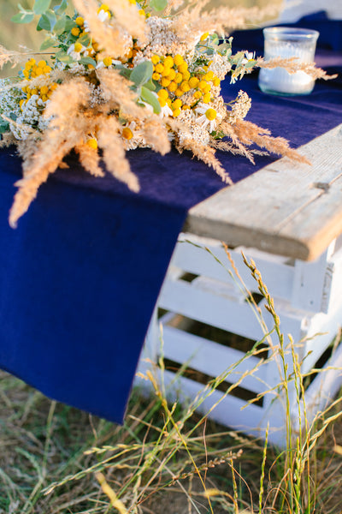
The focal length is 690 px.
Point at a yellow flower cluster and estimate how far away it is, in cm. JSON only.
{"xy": [181, 82], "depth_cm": 72.7}
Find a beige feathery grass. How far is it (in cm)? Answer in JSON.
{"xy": [50, 143], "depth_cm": 63.3}
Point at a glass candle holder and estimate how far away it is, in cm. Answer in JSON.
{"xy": [287, 50], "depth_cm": 100.4}
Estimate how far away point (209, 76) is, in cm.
73.3
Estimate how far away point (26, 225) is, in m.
0.68
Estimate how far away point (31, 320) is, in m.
0.69
